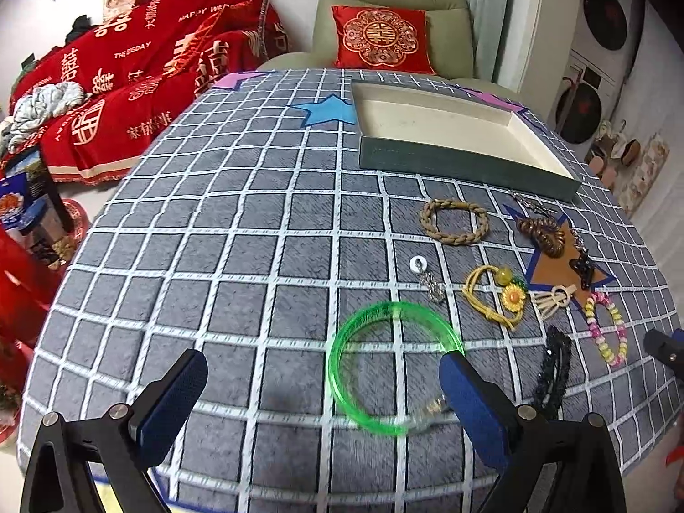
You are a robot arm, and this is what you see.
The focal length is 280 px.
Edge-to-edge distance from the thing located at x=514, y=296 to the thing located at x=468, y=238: 2.4 cm
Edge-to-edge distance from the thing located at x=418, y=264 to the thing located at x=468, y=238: 2.7 cm
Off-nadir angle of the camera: 39 degrees
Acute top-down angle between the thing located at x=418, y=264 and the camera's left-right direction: 62 degrees
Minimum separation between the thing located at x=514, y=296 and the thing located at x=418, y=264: 1.3 cm
